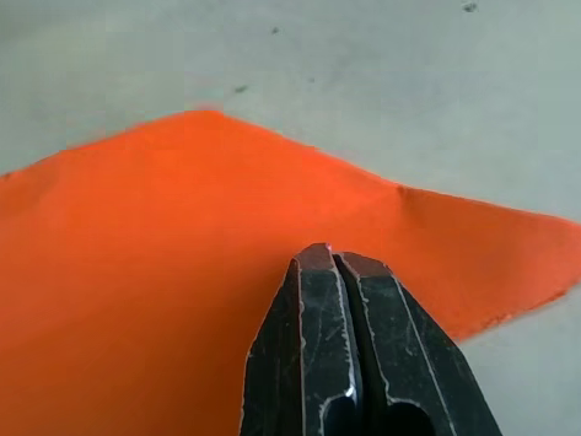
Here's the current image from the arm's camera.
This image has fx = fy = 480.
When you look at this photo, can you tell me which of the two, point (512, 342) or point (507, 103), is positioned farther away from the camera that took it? point (507, 103)
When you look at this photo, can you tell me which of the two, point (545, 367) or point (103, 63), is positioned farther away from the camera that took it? point (103, 63)
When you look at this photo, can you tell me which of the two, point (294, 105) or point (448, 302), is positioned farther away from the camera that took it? point (294, 105)
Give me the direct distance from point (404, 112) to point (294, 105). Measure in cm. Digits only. 3.2
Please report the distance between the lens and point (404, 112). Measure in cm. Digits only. 13.5
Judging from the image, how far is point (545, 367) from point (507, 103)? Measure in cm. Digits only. 7.6
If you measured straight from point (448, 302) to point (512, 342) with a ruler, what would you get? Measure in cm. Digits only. 1.4
